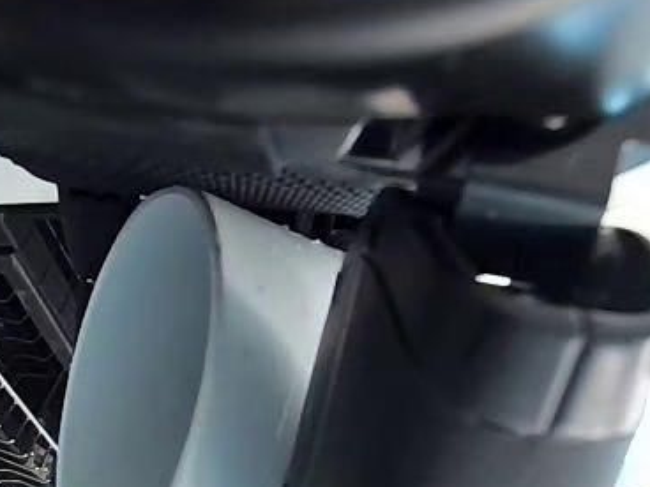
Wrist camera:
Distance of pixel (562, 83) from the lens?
5.5 cm from the camera.
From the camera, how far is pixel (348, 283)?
6.5 cm.
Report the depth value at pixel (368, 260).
It's roughly 6.2 cm from the lens.
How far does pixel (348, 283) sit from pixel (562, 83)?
roughly 2.9 cm
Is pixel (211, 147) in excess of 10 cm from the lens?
No
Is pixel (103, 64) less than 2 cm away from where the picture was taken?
No
